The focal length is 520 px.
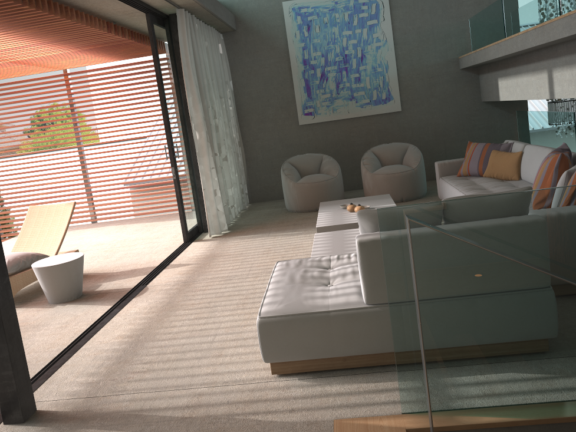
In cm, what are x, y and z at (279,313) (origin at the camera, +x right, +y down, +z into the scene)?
(-5, 53, 293)

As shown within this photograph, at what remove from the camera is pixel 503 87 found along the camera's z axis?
726 centimetres

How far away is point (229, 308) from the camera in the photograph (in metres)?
4.19

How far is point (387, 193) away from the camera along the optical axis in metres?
7.33

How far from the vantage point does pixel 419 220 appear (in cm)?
213

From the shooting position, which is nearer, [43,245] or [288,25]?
[43,245]

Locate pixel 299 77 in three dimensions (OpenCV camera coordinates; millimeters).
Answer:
(188, -2322, 8588)

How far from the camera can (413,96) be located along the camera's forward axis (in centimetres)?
851

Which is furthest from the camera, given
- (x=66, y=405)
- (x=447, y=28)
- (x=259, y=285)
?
(x=447, y=28)

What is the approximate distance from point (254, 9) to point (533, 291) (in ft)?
24.2

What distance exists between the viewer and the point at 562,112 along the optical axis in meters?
6.64

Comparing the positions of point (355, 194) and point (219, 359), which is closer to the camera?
point (219, 359)

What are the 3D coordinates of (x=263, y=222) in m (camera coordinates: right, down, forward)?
(-0.34, 0.09, 7.33)

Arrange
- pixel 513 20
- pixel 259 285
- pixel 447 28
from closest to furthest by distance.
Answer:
pixel 259 285 → pixel 513 20 → pixel 447 28

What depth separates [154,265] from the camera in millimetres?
5925

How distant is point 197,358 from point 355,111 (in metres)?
6.10

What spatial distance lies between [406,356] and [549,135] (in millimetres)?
5922

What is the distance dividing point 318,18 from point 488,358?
7.12 metres

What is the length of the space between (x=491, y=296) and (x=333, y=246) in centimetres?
233

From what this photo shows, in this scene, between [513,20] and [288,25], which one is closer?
[513,20]

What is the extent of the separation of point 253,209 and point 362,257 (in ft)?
18.9

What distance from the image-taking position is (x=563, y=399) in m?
2.42

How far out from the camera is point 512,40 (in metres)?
5.81
